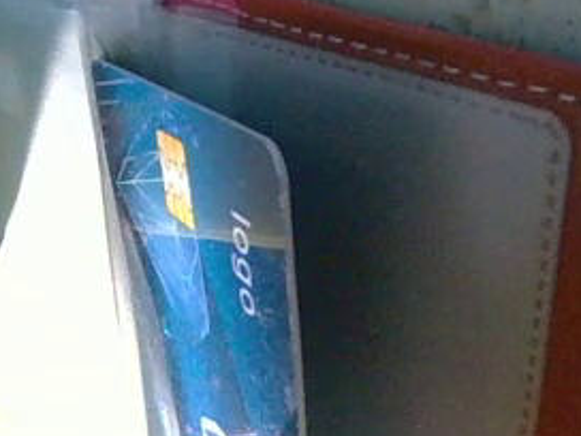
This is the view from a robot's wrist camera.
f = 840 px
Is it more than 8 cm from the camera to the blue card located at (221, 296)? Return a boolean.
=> True
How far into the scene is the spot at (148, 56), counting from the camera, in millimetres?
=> 111 mm or so.
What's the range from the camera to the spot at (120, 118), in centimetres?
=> It's roughly 11.4 cm from the lens.
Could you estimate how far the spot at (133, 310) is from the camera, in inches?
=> Somewhere near 5.1 in.
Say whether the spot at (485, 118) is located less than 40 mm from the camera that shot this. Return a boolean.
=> False
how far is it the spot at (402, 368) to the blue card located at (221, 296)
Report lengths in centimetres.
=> Approximately 2.5 cm.
